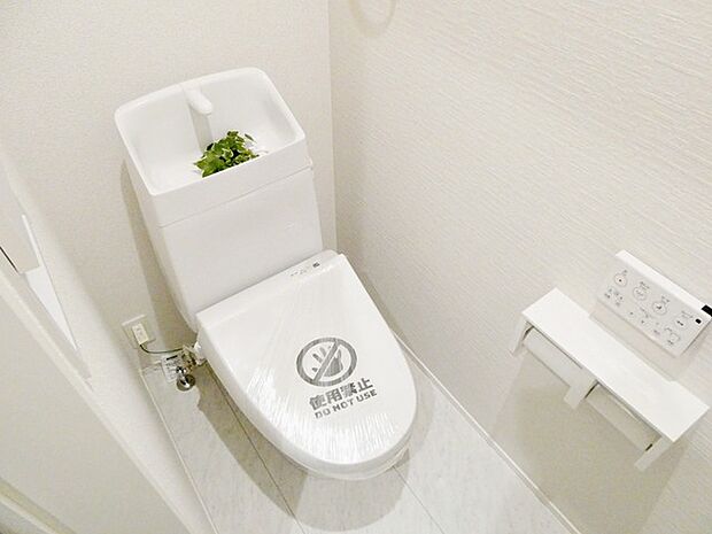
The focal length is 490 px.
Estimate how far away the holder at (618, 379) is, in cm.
93.6
